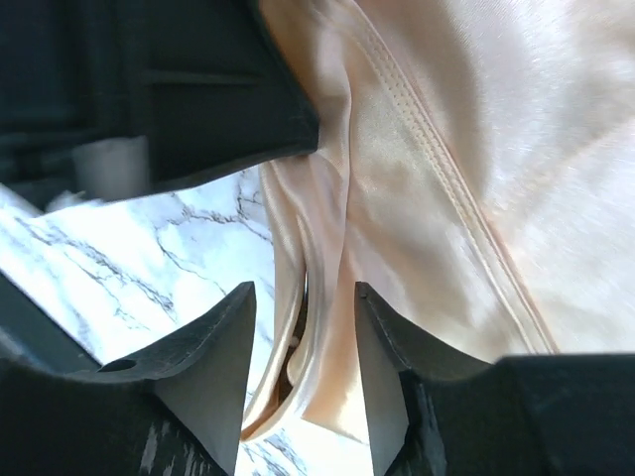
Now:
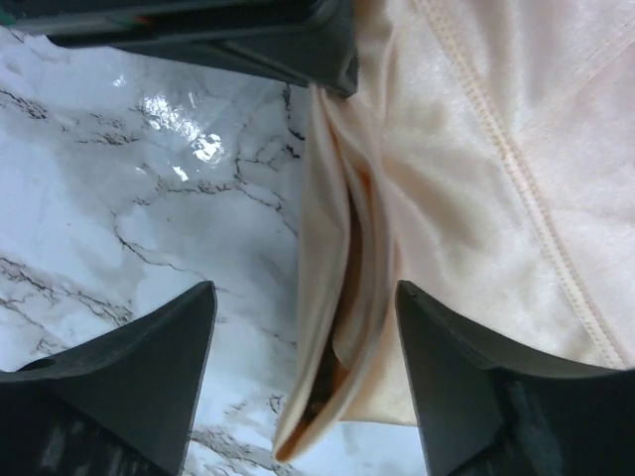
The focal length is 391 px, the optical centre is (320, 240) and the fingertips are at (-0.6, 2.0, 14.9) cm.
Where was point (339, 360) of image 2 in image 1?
[289, 378]
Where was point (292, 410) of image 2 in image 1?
[257, 398]
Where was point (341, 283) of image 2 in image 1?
[298, 308]
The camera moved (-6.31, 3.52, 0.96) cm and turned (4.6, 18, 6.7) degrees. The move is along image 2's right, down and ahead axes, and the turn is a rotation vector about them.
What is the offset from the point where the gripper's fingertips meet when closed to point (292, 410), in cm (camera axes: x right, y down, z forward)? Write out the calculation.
In image 1: (257, 398)
Lens distortion: small
Without the rotation = (257, 398) rotated by (-4.6, -18, -6.7) degrees = (139, 470)
Shift in x = 139 - 292 = -153 px
Pixels from centre = 139 - 320 = -181 px
Depth = (focal length * move right - pixels from centre * move ahead) / shift = (391 * (-6.31) - (-181) * 0.96) / (-153) = (-2467.21 - (-173.76)) / (-153) = -2293.45 / (-153) = 15.0 cm
Right of the camera = (x - centre x) * depth / focal length = (292 - 320) * 15.0 / 391 = -1.1 cm
Down from the camera = (y - centre y) * depth / focal length = (410 - 240) * 15.0 / 391 = 6.5 cm
Offset = (right, down, depth) - fingertips = (-1.1, 6.5, 15.0) - (-0.6, 2.0, 14.9) = (-0.5, 4.5, 0.1) cm
Would the fingertips close on that exact spot? no
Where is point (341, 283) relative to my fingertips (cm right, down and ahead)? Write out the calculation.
In image 1: (298, 308)
Lens distortion: small
Without the rotation = (298, 308) rotated by (-4.6, -18, -6.7) degrees = (178, 357)
Shift in x = 178 - 341 = -163 px
Pixels from centre = 178 - 320 = -142 px
Depth = (focal length * move right - pixels from centre * move ahead) / shift = (391 * (-6.31) - (-142) * 0.96) / (-163) = (-2467.21 - (-136.32)) / (-163) = -2330.89 / (-163) = 14.3 cm
Right of the camera = (x - centre x) * depth / focal length = (341 - 320) * 14.3 / 391 = 0.8 cm
Down from the camera = (y - centre y) * depth / focal length = (283 - 240) * 14.3 / 391 = 1.6 cm
Offset = (right, down, depth) - fingertips = (0.8, 1.6, 14.3) - (-0.6, 2.0, 14.9) = (1.4, -0.4, -0.6) cm
Would the fingertips close on that exact spot? yes
